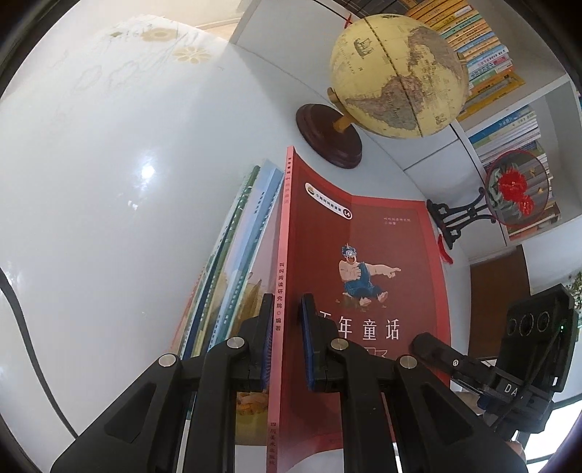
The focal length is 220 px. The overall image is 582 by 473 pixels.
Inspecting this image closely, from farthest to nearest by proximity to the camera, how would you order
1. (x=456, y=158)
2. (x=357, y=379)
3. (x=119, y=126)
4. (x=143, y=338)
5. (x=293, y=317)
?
(x=456, y=158)
(x=119, y=126)
(x=143, y=338)
(x=293, y=317)
(x=357, y=379)

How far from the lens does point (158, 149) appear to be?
0.645 ft

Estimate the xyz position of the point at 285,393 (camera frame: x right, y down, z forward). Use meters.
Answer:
(-0.002, 0.075, 0.094)

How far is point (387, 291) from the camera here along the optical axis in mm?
168

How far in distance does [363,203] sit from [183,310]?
0.658ft

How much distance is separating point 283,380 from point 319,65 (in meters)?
0.480

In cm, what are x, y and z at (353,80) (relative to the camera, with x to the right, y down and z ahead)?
(7.3, -18.3, 19.8)

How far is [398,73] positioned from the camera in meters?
0.159

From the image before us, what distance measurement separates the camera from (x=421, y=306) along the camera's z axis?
6.19 inches

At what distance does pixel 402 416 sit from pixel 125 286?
205 mm

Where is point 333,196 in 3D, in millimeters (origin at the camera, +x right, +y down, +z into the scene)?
(41, -43, 203)

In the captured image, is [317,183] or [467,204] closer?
[317,183]

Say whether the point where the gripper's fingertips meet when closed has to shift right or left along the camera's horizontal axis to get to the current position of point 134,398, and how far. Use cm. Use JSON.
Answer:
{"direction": "left", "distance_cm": 5.0}

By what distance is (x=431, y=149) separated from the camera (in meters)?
0.399

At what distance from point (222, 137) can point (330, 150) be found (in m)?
0.165

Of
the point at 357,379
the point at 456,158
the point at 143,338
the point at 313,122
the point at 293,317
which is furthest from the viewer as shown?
the point at 456,158

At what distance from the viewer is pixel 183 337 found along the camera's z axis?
0.157 meters

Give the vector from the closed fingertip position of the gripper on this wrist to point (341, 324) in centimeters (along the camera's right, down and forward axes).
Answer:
(3.9, 2.6, 2.4)

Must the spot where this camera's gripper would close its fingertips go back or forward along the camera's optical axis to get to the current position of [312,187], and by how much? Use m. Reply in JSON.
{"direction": "forward", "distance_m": 0.052}

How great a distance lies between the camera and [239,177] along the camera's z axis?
24.0 centimetres

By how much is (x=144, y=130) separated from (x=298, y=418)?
0.977ft

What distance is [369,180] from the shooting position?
379mm

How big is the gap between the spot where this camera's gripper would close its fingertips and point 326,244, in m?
0.062

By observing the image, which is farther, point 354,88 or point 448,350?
point 354,88

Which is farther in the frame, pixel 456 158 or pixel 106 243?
pixel 456 158

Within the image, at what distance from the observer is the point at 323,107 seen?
0.339m

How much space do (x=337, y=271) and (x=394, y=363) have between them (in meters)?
0.106
